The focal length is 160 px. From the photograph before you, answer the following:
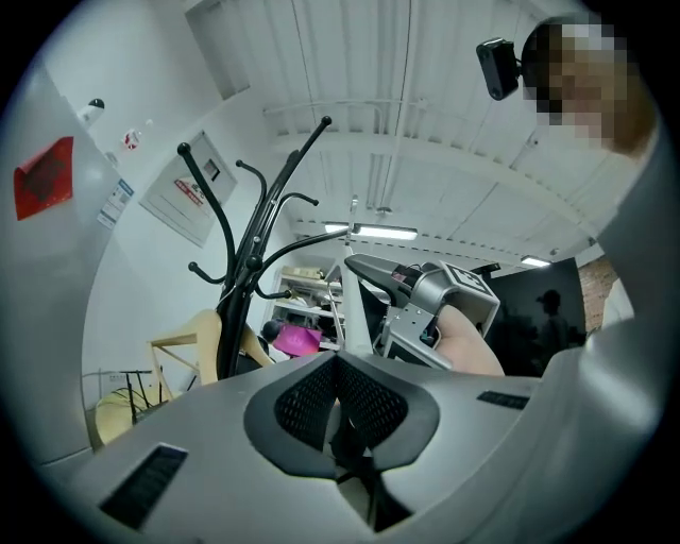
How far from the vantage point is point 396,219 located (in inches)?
92.11

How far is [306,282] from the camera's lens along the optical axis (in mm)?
2320

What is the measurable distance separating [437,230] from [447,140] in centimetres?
151.8

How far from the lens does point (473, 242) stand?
236.7 cm

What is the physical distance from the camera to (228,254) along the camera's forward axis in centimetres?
24.3

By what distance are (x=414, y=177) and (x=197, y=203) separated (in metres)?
2.02

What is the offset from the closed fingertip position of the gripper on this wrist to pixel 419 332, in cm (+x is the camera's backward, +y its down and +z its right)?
(-0.6, 0.0, 5.9)

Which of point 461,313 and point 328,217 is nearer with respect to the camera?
point 461,313

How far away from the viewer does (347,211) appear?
2.40 m

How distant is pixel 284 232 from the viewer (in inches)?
97.66

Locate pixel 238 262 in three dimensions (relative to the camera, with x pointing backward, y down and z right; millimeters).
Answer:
(-259, -6, -174)

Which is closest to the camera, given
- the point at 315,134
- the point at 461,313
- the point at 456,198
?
the point at 461,313

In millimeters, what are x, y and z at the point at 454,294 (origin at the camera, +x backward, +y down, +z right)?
(-139, 29, 119)

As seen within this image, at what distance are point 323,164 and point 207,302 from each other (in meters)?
1.77

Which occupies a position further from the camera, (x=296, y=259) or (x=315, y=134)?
(x=296, y=259)

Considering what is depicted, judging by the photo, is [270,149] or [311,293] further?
[311,293]

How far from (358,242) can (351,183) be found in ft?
4.73

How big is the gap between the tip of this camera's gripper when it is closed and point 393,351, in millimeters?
44

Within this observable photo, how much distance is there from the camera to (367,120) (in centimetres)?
112.3

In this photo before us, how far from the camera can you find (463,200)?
1653 millimetres

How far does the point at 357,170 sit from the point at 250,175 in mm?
1147

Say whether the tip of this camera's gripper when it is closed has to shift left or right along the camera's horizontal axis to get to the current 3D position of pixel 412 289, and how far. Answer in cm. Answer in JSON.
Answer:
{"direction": "right", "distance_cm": 6.5}

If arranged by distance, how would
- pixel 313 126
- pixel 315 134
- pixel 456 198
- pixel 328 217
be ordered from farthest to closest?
pixel 328 217 > pixel 456 198 > pixel 313 126 > pixel 315 134

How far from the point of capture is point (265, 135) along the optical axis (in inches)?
48.29

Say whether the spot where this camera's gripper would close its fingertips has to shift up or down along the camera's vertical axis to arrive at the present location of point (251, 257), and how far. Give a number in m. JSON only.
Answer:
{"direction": "up", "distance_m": 0.063}

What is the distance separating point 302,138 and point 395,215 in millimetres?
1628

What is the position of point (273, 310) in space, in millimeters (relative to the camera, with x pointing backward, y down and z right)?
(-2205, 651, -920)
